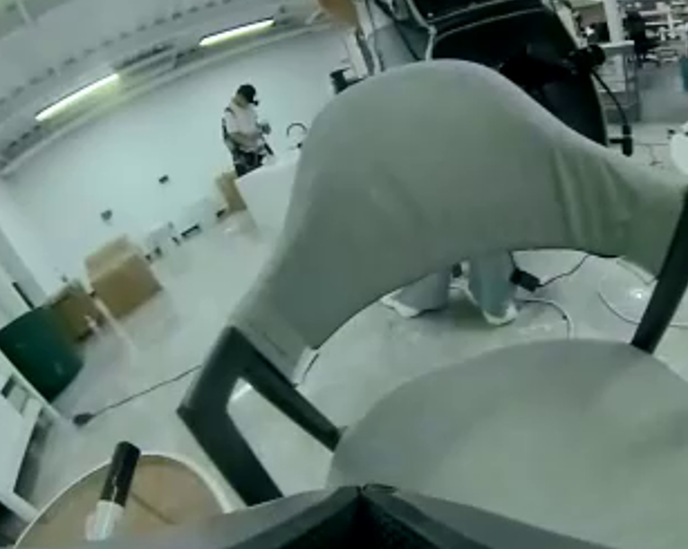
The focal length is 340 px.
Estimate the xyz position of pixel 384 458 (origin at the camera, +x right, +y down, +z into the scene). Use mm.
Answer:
(43, 199, 332)

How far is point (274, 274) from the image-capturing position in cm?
37.7

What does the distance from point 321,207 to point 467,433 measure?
31.2 cm

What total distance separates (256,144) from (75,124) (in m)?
2.980

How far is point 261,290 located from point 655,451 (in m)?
0.424

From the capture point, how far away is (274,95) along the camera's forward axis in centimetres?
554.2

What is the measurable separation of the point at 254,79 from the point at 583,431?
6414mm

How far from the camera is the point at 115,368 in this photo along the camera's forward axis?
201.9 centimetres

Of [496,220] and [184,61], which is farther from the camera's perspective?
[184,61]

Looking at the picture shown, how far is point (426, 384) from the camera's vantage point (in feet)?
1.356

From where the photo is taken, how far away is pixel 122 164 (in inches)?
189.07

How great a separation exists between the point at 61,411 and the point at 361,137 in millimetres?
2633

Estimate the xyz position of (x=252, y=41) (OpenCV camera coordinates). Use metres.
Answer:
(-1.526, -3.854, 5.078)

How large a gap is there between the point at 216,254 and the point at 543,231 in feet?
11.498

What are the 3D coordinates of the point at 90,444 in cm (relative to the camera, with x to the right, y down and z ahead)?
(-129.3, 80.7, 135.8)

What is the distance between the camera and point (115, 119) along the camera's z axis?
181.29 inches

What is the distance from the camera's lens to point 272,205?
319.7 centimetres

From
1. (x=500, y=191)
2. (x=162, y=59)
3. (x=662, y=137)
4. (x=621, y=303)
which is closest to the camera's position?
(x=500, y=191)

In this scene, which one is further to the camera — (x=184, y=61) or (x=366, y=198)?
(x=184, y=61)

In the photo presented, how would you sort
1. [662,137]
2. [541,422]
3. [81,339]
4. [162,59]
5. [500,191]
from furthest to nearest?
[162,59]
[81,339]
[662,137]
[500,191]
[541,422]

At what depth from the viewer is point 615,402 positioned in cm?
27.1

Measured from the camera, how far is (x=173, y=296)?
283.9 cm

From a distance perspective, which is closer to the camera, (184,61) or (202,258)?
(202,258)
